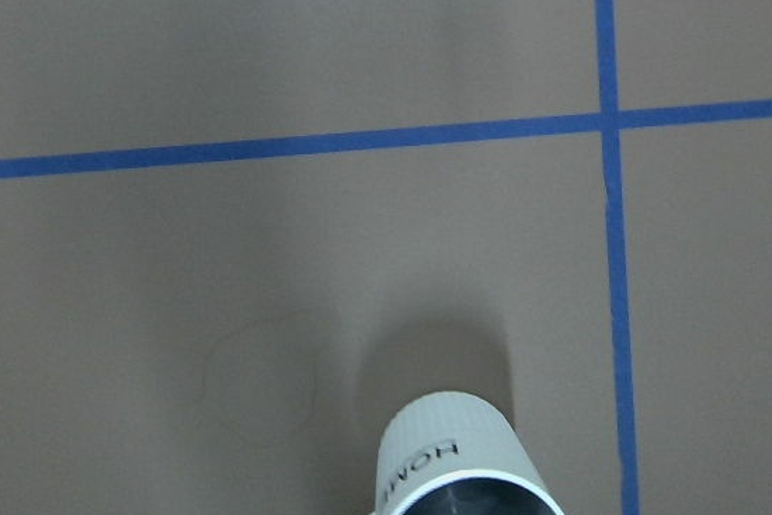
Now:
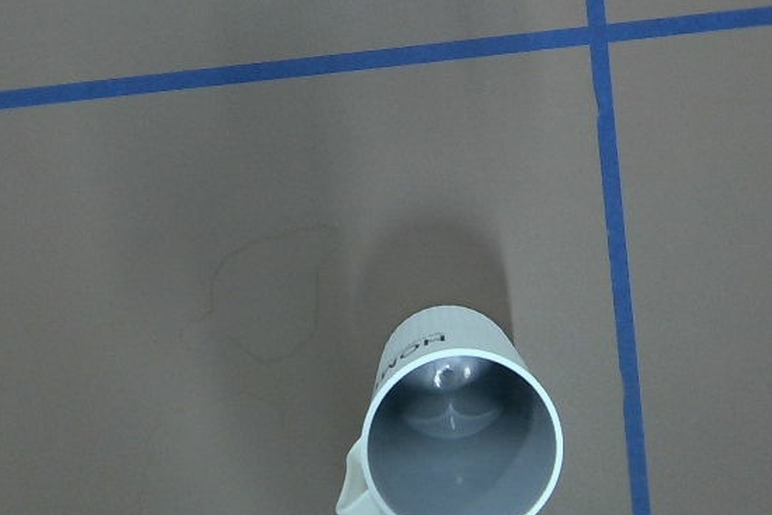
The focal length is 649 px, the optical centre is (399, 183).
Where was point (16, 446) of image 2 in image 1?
out of view
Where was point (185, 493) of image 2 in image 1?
out of view
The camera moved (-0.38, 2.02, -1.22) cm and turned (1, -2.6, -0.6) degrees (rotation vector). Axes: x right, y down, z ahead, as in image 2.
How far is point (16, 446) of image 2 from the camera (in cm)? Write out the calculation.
Same point in image 1: out of view, so can't triangulate
Depth by eye ≈ 37.3 cm
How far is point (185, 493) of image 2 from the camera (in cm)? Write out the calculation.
Same point in image 1: out of view, so can't triangulate
Depth by eye ≈ 37.2 cm
